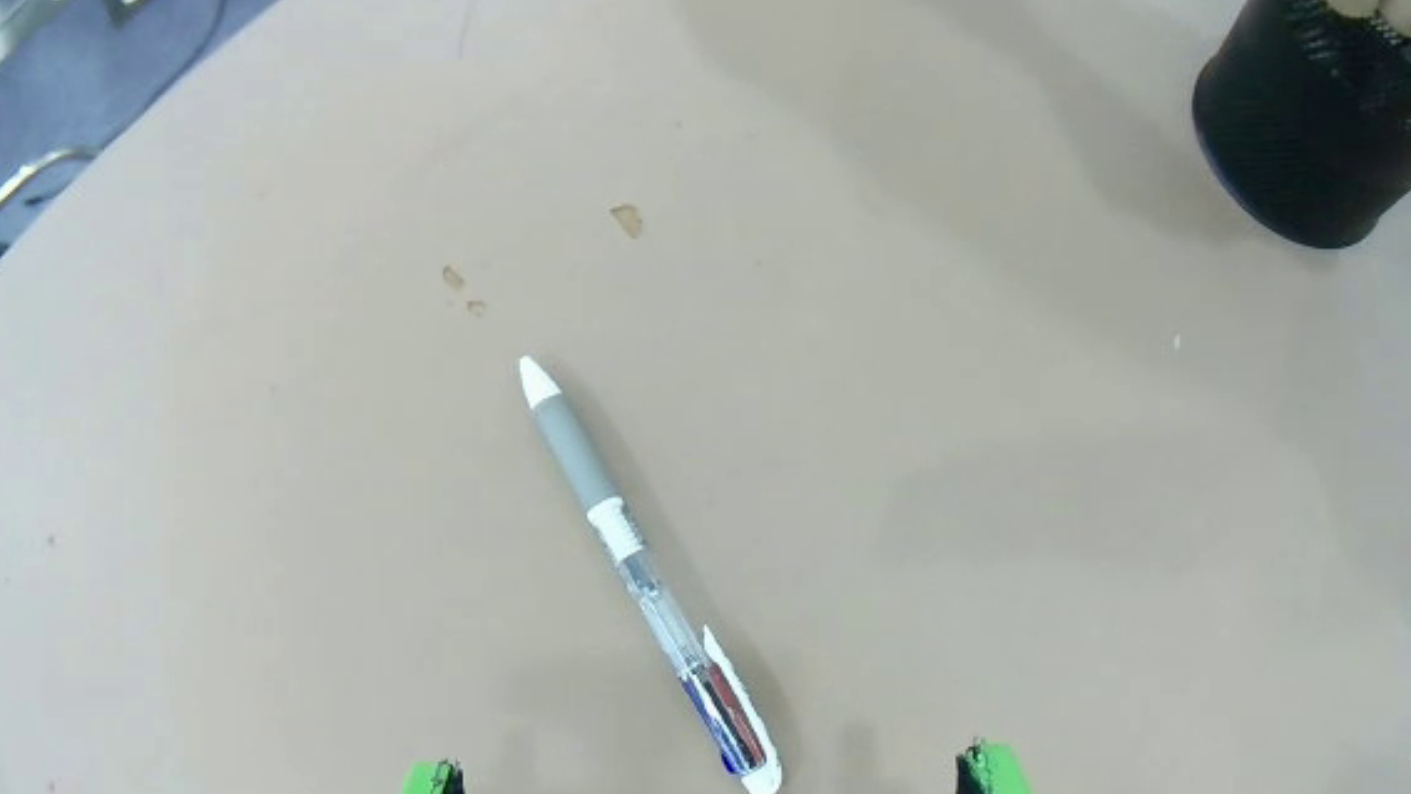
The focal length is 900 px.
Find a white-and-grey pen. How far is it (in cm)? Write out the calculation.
Pixel: (645, 601)
Edges: (528, 357), (772, 793)
Size in the image = sqrt((772 - 528)^2 + (793 - 357)^2) = 500 px
Real size: about 13.9 cm
Depth = focal length * real size / size in the image = 900 * 13.9 / 500 = 25.0 cm
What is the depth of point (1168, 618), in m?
0.227
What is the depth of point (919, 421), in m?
0.243
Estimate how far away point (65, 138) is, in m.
1.365
